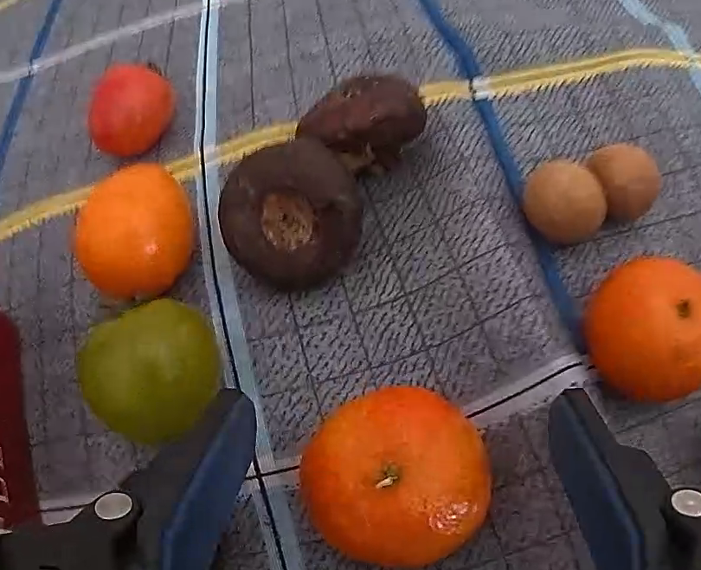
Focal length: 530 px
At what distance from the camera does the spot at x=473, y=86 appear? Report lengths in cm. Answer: That's 18.4 cm.
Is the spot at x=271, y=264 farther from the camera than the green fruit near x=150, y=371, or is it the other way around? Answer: The spot at x=271, y=264 is further.
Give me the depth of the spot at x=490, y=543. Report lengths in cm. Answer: Roughly 11.6 cm.
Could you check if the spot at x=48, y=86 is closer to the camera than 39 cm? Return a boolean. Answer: True
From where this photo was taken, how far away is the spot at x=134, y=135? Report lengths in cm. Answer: I'd estimate 17.5 cm.
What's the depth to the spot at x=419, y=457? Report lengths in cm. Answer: 10.1 cm or so.
